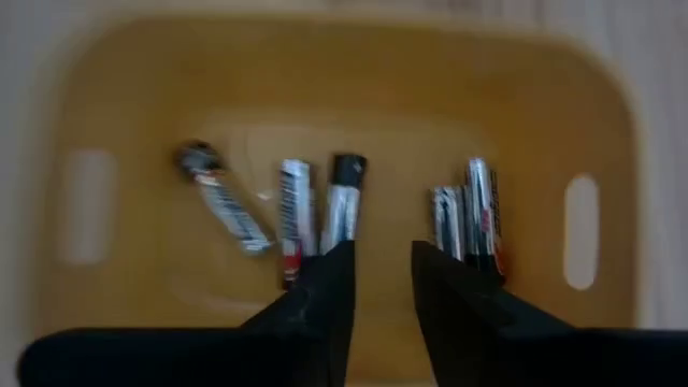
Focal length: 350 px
1. Does the battery at (297, 200) surpass 3.1 centimeters in width? Return a boolean.
False
2. Actual length of the battery at (297, 200), please. In cm, please.
4.1 centimeters
3. Give me the depth of the battery at (297, 200). In cm, please.
13.3 centimeters
